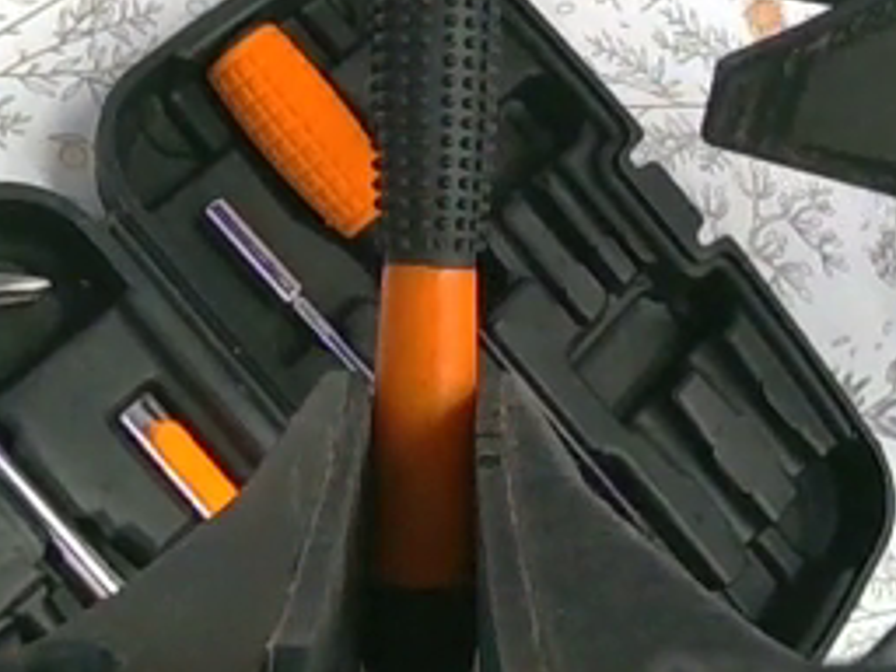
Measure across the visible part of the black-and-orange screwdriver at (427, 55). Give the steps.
True span: about 1.2 cm
Endpoints: (377, 54), (492, 57)
Apparent span = sqrt((492 - 377)^2 + (57 - 54)^2) = 115 px
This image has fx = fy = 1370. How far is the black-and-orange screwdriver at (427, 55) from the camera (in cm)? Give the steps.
Depth = focal length * true span / apparent span = 1370 * 1.2 / 115 = 14.3 cm
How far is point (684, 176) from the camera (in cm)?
47.2
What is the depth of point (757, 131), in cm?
19.2
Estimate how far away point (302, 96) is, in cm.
37.6
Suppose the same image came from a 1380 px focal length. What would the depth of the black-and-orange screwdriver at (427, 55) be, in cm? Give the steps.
Depth = focal length * true span / apparent span = 1380 * 1.2 / 115 = 14.4 cm
